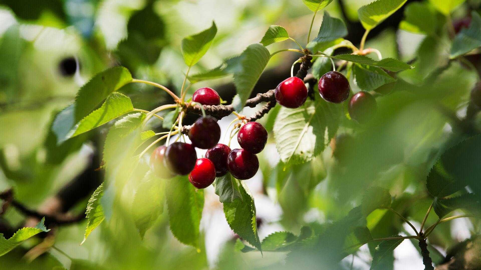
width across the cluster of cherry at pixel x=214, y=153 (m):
0.079
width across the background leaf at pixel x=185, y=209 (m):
0.026
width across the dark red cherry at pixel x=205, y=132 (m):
0.020
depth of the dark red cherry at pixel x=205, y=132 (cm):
25.3
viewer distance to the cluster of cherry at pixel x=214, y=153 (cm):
29.4
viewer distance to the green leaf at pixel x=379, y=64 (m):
0.264
